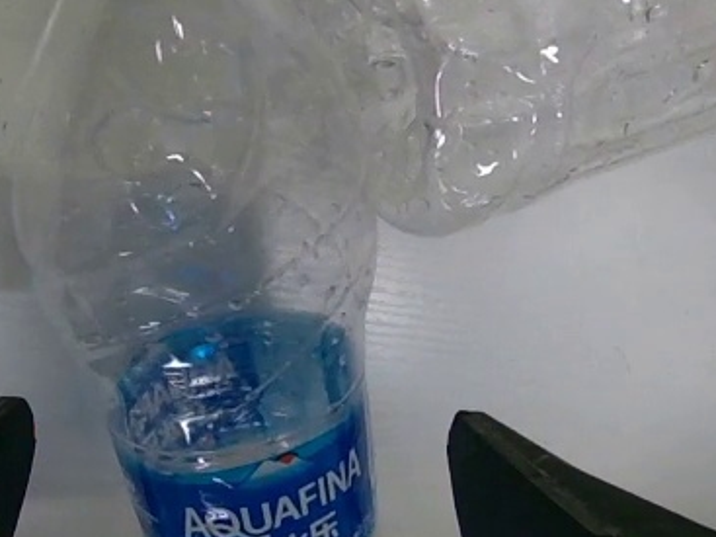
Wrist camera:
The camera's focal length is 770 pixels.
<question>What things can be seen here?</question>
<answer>A clear bottle with a blue label, another clear plastic bottle, a pale surface and two dark gripper fingers.</answer>
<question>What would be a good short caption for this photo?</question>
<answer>Clear plastic bottles near a gripper</answer>
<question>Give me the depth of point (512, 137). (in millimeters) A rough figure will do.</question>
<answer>Looks like 211mm.</answer>
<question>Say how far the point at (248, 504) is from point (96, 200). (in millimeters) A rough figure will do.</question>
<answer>I'd say 75mm.</answer>
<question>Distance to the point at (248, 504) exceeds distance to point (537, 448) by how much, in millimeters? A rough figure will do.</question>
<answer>Roughly 20mm farther from the camera.</answer>
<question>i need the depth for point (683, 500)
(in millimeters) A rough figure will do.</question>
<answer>Roughly 324mm from the viewpoint.</answer>
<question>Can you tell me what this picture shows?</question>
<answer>Two clear plastic bottles, one with a blue Aquafina label, lie close together on a pale surface, with the dark fingers of a gripper at the bottom of the view.</answer>
